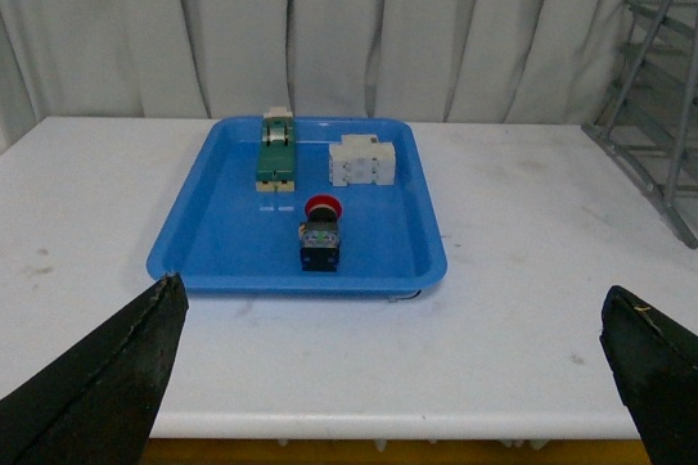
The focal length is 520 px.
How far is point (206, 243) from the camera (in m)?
0.520
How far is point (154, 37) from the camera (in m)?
0.682
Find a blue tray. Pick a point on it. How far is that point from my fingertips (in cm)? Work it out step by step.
Where the fingertips would meet: pixel (383, 281), depth ≈ 10.2 cm
Blue tray: pixel (225, 242), depth ≈ 52.3 cm
Ahead = object depth - fingertip depth = 52.3 - 10.2 = 42.1 cm
Right of the fingertips ≈ -12.4 cm
Down from the fingertips ≈ 4.9 cm
Total distance = √(ahead² + right² + down²) = √(42.1² + (-12.4)² + 4.9²) = 44.2 cm
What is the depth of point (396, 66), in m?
0.711
